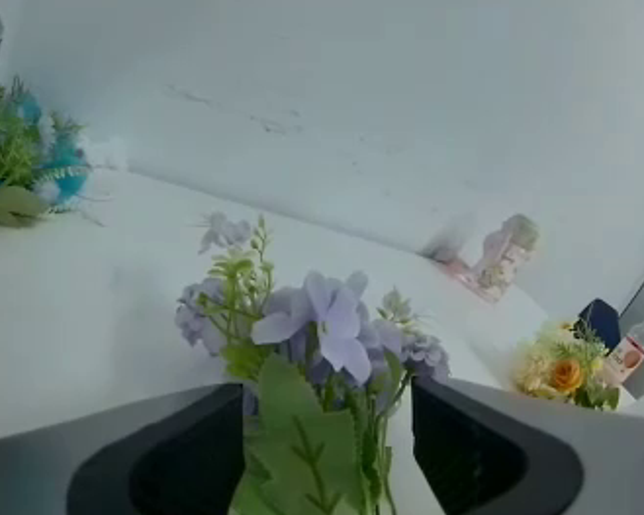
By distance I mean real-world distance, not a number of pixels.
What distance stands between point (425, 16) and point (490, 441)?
0.52 m

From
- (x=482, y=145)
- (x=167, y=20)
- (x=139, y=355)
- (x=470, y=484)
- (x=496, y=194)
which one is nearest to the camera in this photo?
(x=470, y=484)

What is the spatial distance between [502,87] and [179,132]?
570 mm

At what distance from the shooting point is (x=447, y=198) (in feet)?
1.87

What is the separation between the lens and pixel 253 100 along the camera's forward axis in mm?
368

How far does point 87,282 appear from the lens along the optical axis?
0.621 feet

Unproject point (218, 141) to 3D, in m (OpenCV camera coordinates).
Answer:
(-0.148, -0.162, 0.386)

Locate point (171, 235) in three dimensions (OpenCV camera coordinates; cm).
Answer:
(-15.8, -2.1, 29.1)

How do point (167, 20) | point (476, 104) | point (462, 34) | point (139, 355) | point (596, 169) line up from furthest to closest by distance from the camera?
1. point (596, 169)
2. point (476, 104)
3. point (462, 34)
4. point (167, 20)
5. point (139, 355)

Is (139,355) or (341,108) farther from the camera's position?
(341,108)

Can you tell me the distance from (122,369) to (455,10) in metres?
0.60

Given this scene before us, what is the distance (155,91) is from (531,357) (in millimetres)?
595

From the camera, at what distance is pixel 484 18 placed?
1.219ft

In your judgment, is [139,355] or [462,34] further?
[462,34]

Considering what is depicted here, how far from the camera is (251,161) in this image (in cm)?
41.8

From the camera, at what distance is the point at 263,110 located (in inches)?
14.92

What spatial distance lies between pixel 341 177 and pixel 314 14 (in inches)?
9.81

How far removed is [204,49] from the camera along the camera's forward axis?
311mm

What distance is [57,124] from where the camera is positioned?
0.664 ft

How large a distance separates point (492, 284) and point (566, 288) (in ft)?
2.92

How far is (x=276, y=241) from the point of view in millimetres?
391

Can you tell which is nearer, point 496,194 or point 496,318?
point 496,318

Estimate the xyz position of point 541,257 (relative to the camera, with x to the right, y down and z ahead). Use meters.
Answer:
(0.710, 0.011, 0.831)
